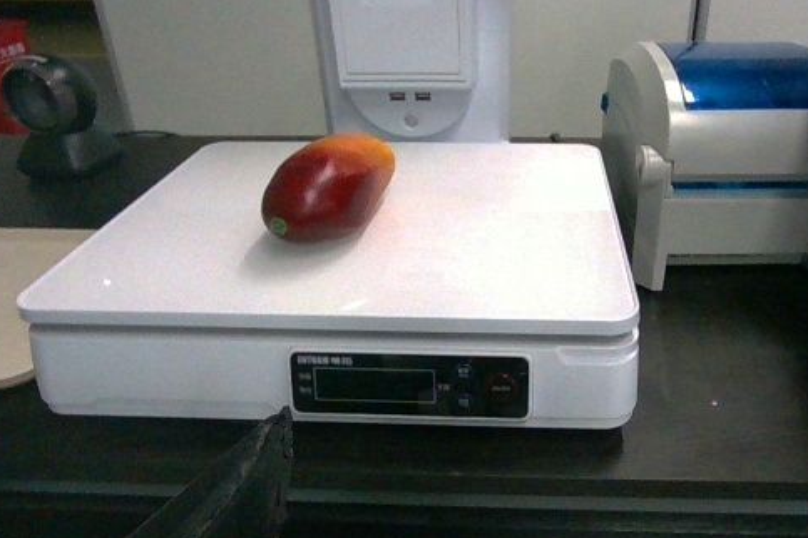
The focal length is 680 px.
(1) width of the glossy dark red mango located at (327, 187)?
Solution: approx. 77 mm
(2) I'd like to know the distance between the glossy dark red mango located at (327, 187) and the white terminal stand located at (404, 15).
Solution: approx. 252 mm
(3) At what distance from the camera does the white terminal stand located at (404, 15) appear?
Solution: approx. 588 mm
